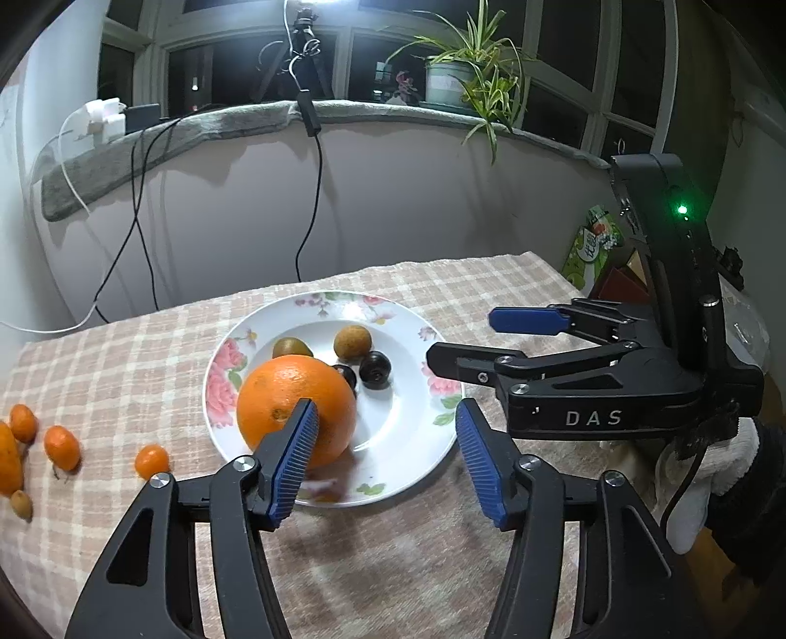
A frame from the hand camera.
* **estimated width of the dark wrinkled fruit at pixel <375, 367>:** 2.2 cm.
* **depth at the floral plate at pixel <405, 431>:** 19.2 cm.
